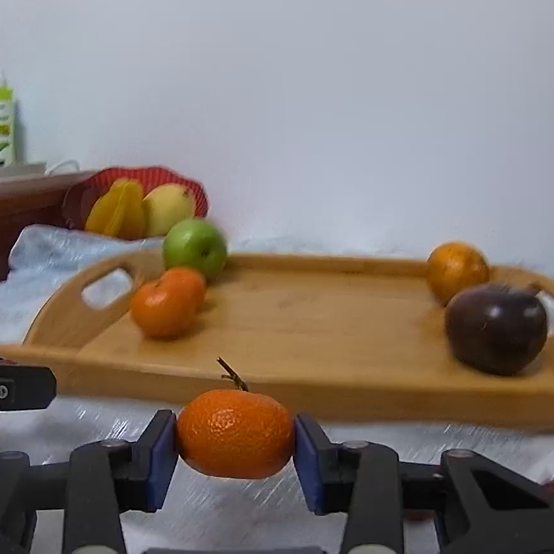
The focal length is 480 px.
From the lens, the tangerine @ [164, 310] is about 29.8 cm away.
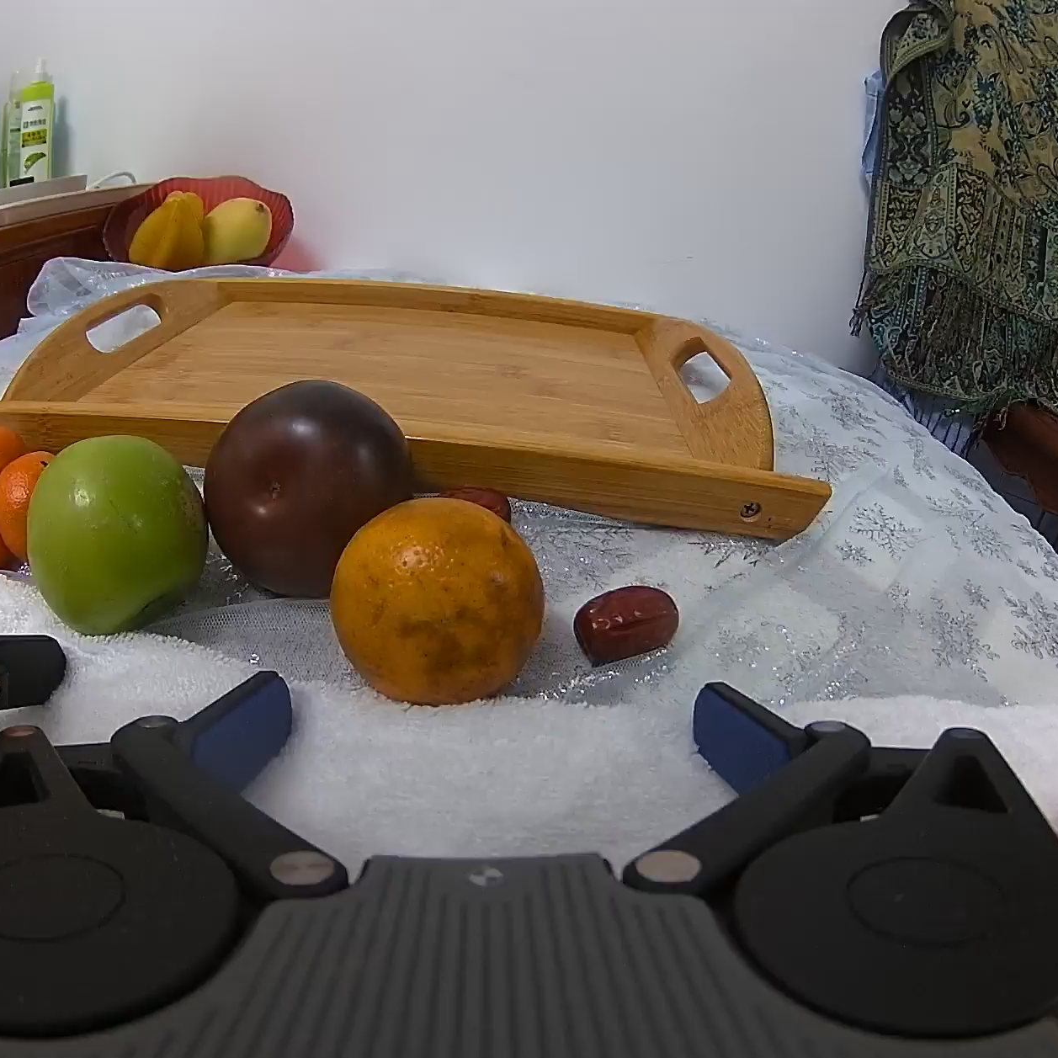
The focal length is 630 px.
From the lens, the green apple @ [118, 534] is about 14.3 cm away.
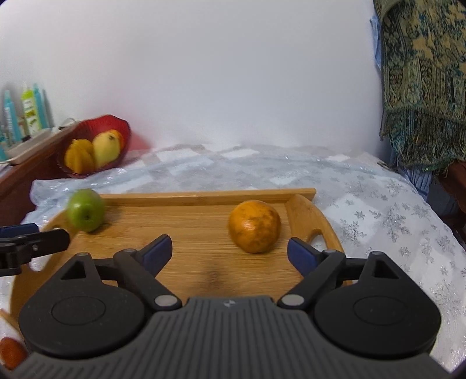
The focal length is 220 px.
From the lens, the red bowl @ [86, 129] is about 52.9 cm away.
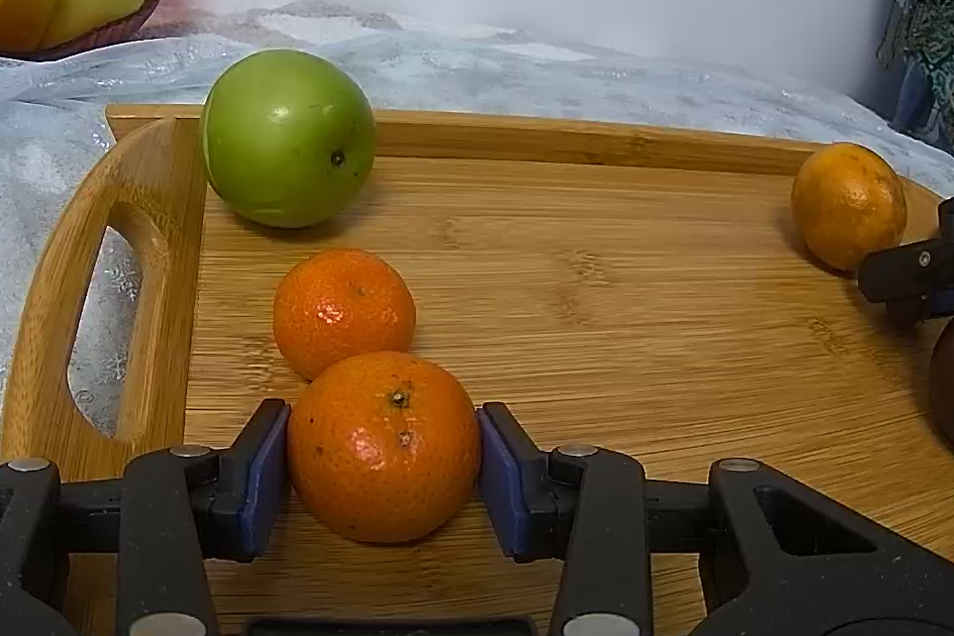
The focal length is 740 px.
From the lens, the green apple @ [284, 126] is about 22.0 cm away.
